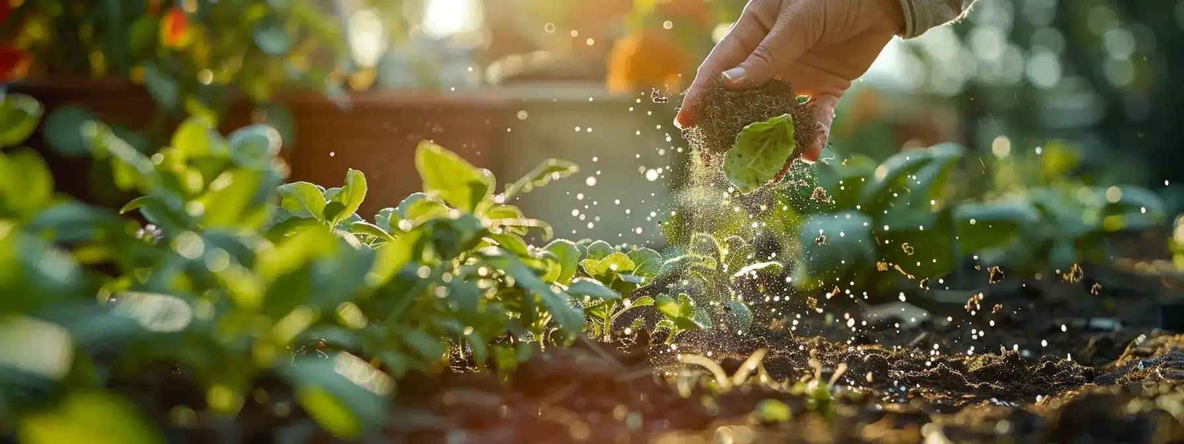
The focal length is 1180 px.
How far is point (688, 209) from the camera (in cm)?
83.2
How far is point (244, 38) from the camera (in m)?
0.965
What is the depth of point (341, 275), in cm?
43.0
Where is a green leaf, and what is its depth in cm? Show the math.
Position in the image: (538, 288)
Edge pixels: (483, 249), (583, 327)
Size in pixels = √((583 - 483)² + (327 - 249)²) = 127 px
Real size ≈ 5.6 cm
Depth = focal length × real size / size in pixels = 1180 × 5.6 / 127 = 52.0 cm
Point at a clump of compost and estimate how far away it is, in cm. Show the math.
Position in the image: (746, 113)
Edge pixels: (683, 129), (811, 109)
Size in pixels = √((811 - 683)² + (129 - 109)²) = 130 px
Real size ≈ 8.6 cm
Depth = focal length × real size / size in pixels = 1180 × 8.6 / 130 = 78.1 cm
